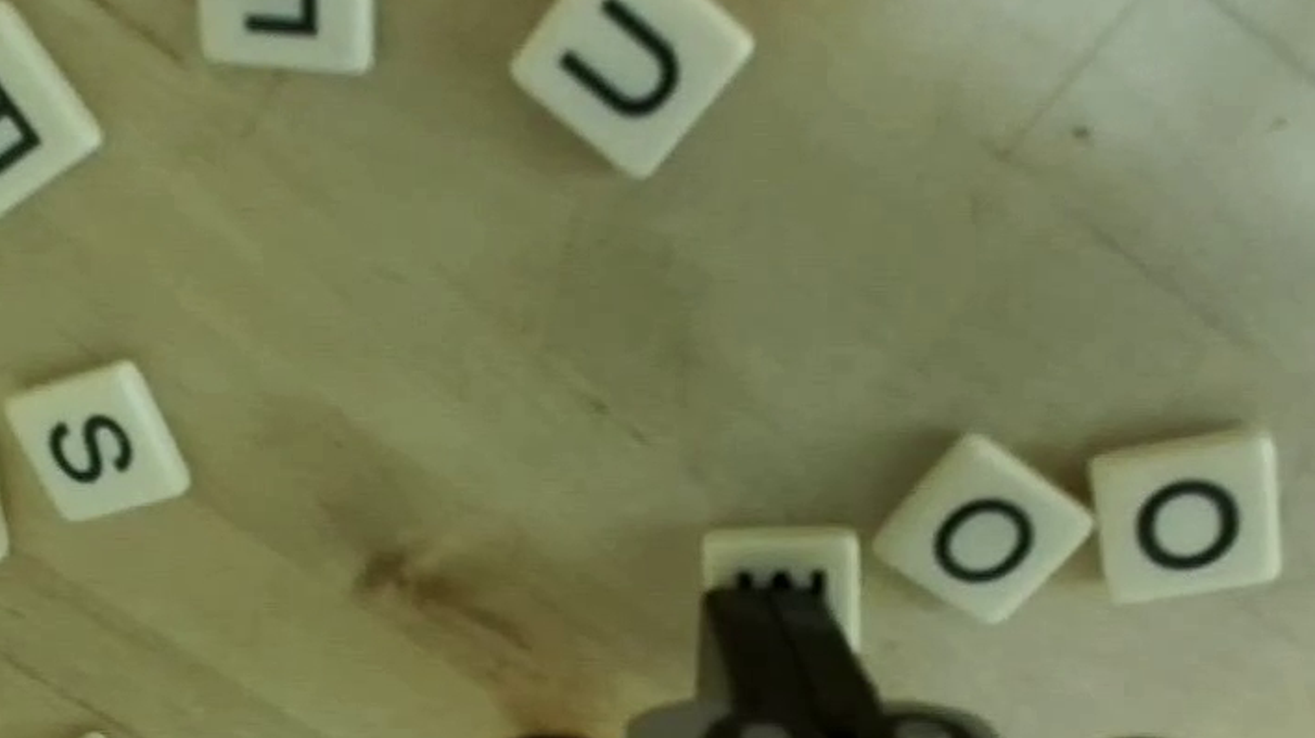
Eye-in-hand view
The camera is 15.2 cm above the tabletop.
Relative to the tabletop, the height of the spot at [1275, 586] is 0.0 cm.
